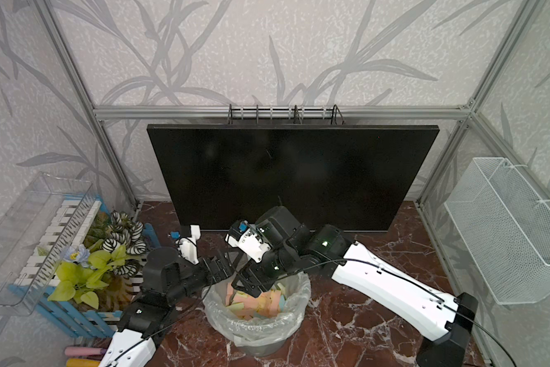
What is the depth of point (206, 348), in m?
0.86
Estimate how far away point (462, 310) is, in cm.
44.8
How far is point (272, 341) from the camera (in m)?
0.69
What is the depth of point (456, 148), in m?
1.05
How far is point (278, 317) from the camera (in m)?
0.64
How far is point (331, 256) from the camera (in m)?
0.49
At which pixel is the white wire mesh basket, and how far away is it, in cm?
(520, 244), 65.3 cm
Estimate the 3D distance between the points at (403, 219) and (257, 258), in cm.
79.0
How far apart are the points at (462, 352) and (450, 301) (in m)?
0.07
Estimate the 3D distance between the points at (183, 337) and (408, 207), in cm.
96.5
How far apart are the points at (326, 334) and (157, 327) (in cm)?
53.3
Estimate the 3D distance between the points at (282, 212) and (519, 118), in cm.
75.4
